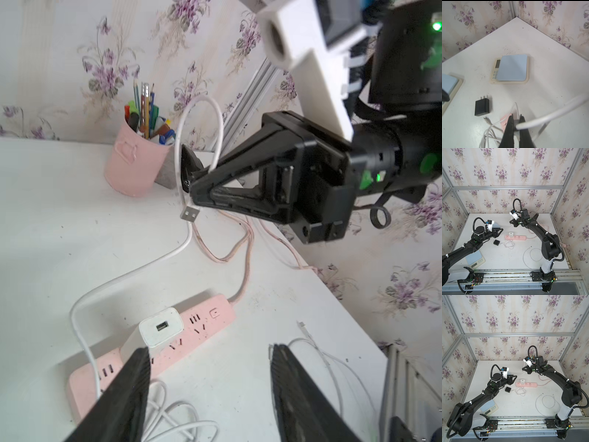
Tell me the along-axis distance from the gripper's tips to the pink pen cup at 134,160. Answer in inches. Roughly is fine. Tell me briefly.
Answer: 14 inches in the pointing direction.
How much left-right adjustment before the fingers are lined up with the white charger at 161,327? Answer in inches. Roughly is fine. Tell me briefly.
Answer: For the white charger at 161,327: 2 inches left.
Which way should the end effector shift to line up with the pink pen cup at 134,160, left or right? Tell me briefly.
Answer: Should be left.
